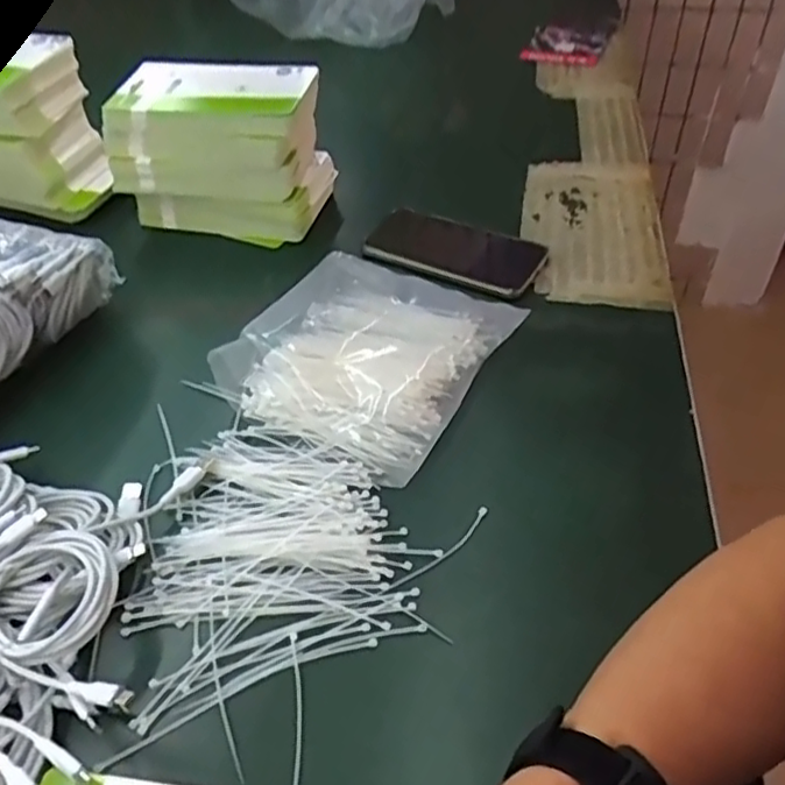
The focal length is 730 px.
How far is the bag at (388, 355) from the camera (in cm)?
57.3
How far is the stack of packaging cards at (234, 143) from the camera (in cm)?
69.0
